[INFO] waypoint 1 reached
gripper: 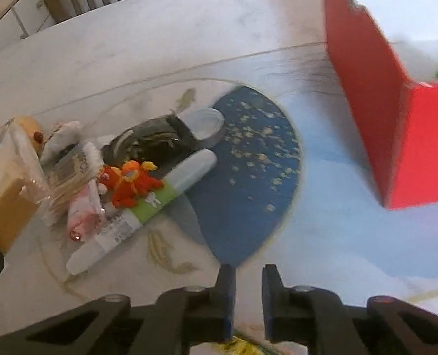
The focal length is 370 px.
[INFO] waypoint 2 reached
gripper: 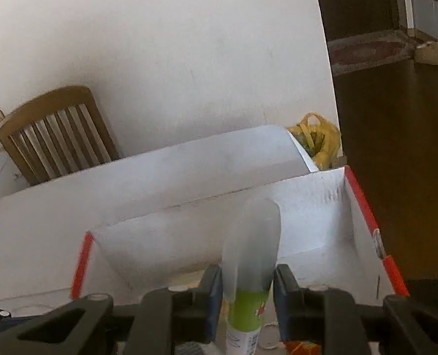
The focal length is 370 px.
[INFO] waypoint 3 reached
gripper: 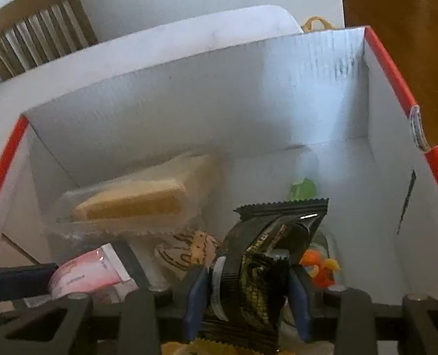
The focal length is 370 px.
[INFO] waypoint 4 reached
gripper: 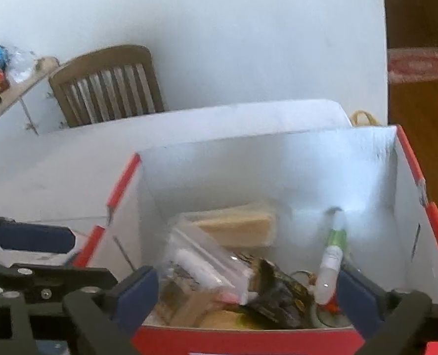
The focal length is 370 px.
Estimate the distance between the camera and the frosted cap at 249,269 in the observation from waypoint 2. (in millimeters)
Looks like 125 mm.
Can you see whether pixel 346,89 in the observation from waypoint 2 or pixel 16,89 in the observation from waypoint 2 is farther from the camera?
Probably pixel 346,89 in the observation from waypoint 2.
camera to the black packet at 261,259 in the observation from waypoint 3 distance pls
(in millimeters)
Approximately 130 mm.
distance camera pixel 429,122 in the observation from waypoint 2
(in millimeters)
It's about 1644 mm away.
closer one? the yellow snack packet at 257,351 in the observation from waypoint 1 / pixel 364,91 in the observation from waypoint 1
The yellow snack packet at 257,351 in the observation from waypoint 1 is the nearer one.
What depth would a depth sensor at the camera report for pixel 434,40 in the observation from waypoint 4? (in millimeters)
Its depth is about 2452 mm.
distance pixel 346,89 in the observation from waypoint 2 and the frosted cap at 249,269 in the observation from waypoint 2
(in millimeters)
Estimated: 2205 mm.
